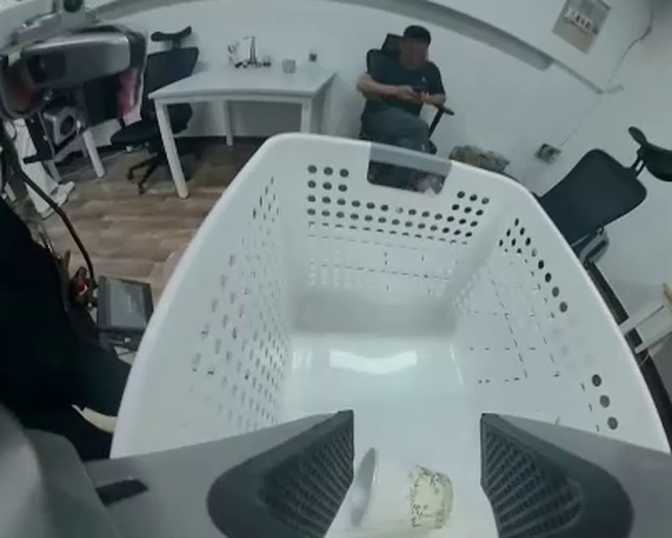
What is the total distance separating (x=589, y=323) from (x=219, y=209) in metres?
0.261

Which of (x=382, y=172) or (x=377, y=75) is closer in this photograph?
(x=377, y=75)

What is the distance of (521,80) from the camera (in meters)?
1.642

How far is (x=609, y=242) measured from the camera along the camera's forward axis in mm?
1414

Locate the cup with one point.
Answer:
(406, 500)

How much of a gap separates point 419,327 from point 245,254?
0.265m

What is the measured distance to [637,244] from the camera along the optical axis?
111.9 centimetres

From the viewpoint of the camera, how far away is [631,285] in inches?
45.80

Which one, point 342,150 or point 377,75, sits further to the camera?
point 377,75

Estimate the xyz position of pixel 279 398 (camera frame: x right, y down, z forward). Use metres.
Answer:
(-0.068, 0.140, 0.264)

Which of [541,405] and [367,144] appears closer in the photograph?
[541,405]

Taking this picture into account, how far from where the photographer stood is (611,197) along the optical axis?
1.963 feet

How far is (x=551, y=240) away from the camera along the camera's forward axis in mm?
167

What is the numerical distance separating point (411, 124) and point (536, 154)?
1.801 meters

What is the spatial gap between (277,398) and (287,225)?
0.605 ft

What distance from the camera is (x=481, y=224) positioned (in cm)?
25.9

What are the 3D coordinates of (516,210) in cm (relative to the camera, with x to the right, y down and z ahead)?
(18.6, -6.8, 22.0)

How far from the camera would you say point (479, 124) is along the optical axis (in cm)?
206.6
